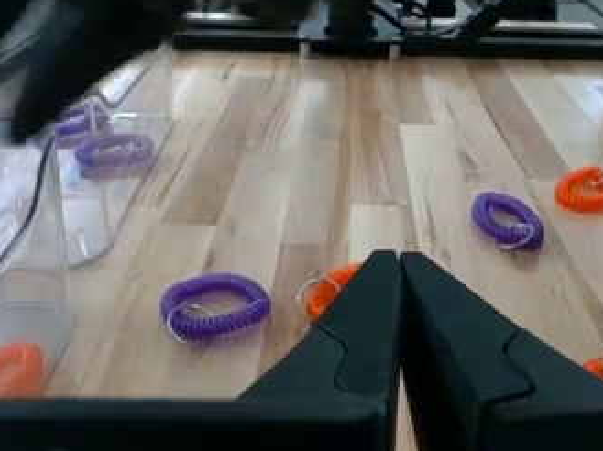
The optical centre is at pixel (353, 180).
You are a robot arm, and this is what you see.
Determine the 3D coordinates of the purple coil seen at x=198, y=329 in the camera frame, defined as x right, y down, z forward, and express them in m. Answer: (-0.077, 0.073, 0.294)
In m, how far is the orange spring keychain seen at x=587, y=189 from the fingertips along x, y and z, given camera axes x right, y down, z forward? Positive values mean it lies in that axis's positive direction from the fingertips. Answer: (0.159, -0.013, 0.320)
